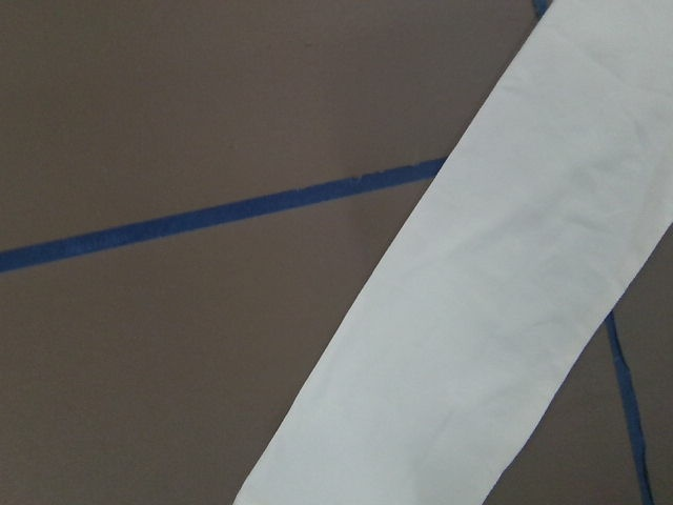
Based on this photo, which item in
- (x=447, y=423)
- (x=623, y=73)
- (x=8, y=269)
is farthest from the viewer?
(x=623, y=73)

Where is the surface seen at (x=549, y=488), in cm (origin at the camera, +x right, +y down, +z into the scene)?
(12.1, 13.3, 27.8)

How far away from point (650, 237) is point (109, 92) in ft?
0.995

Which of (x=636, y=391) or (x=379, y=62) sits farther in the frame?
(x=636, y=391)

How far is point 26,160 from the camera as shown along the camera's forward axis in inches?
9.03

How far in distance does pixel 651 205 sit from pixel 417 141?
0.467 feet

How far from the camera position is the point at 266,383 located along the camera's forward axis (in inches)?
9.91

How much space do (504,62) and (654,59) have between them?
0.090m

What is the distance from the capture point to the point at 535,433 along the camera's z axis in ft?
0.907

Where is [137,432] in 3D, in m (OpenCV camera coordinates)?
(-0.098, 0.087, 0.239)

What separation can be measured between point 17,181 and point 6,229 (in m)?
0.023

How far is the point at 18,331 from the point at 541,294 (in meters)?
0.268

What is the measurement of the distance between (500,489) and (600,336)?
0.105 meters

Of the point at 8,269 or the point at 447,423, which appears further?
the point at 447,423

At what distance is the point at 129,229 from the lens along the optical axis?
23.8 centimetres

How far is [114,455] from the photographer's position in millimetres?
237

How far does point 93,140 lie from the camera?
23.5 centimetres

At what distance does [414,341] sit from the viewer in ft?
0.845

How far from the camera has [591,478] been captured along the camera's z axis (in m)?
0.283

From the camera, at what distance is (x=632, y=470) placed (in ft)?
0.948

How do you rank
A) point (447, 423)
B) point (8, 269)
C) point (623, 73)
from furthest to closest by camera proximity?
point (623, 73)
point (447, 423)
point (8, 269)

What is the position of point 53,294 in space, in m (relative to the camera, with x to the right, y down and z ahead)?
(-0.135, 0.018, 0.232)

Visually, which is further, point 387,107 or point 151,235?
point 387,107
